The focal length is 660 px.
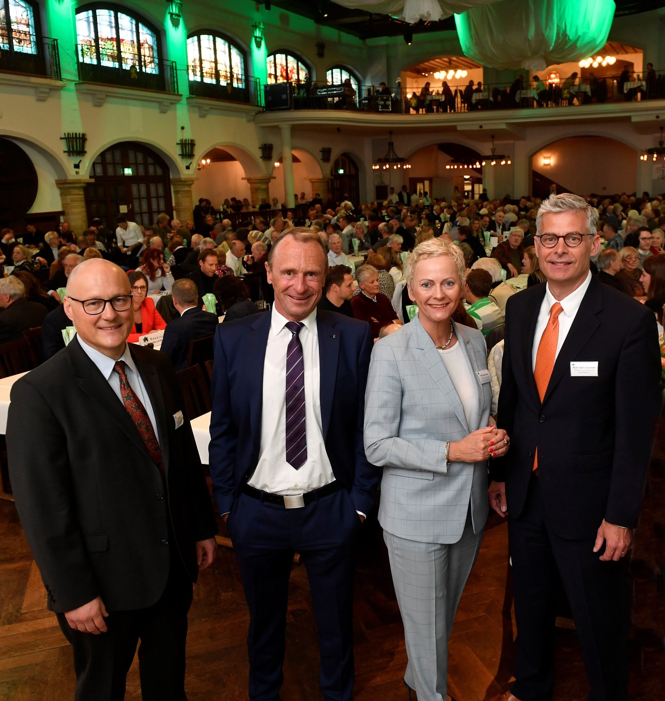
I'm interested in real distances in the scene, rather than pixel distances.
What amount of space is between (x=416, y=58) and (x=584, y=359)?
82.5ft

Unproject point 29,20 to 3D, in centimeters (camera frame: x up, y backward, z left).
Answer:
(667, -1338, 614)

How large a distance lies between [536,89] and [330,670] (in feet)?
71.8

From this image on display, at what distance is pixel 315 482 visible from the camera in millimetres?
2082

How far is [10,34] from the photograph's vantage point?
12945 millimetres

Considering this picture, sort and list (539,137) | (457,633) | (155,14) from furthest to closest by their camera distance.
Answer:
(539,137) → (155,14) → (457,633)

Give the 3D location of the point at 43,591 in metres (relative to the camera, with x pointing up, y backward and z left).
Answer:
(-1.16, -3.18, 1.39)

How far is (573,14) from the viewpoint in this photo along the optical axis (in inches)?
256

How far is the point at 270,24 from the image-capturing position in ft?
65.5

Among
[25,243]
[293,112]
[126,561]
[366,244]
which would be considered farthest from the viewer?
[293,112]

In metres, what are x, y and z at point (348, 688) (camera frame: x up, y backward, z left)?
(-1.15, -2.25, -0.05)

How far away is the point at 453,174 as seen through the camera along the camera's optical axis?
2878 cm

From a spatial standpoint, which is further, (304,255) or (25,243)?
(25,243)

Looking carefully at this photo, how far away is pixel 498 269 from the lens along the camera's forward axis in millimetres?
5523

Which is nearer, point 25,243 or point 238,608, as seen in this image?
point 238,608

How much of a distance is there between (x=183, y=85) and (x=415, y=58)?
1109 cm

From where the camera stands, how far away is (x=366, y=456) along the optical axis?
79.2 inches

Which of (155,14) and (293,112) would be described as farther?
(293,112)

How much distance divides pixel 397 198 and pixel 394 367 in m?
21.6

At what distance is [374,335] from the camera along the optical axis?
4.97 metres

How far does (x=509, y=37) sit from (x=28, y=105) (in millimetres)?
10433

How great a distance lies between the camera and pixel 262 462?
209cm

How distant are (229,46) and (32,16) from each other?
6.35m
